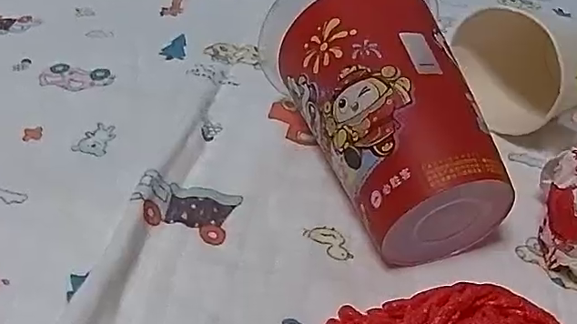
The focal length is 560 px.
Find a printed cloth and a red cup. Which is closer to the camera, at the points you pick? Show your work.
Printed cloth: at (37, 162), depth: about 25.9 cm
Red cup: at (351, 43), depth: about 21.3 cm
Compare the depths: 21.3 < 25.9
Closer to the camera: red cup
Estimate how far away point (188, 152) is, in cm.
26.5
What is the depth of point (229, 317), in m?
0.202
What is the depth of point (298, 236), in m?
0.231
